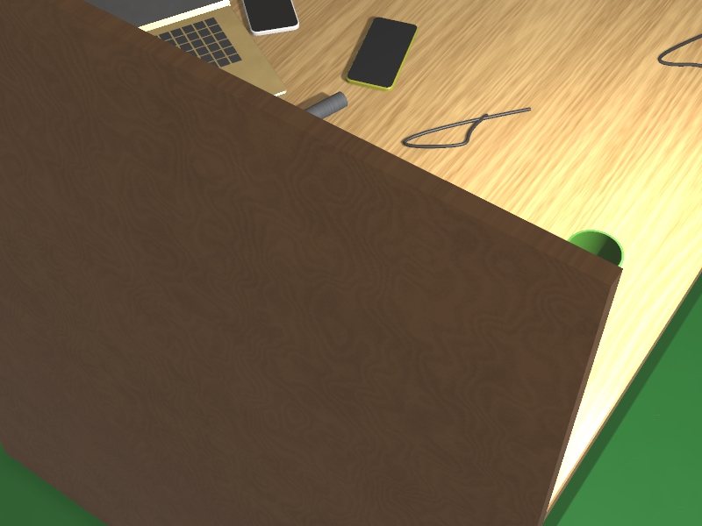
Along the viewing direction, how far away is the spot at pixel <361, 51> (feet)? Number only.
5.7
Give an estimate of the distance between the spot at pixel <380, 82> and the spot at pixel <205, 23>. Measure in feet. Number only.
1.0
distance the phone near <382, 54> and the spot at pixel <588, 195>
Measure in feet. Number only.
1.3
How far away from the viewer does the phone near <382, 54> sit (feet)? Number only.
5.6
Of the spot at pixel <349, 308> and the spot at pixel <380, 82>, which lies nearer to the camera?
spot at pixel <349, 308>
Which has the lower depth value, the spot at pixel <174, 458> or the spot at pixel <403, 252>?
spot at pixel <403, 252>
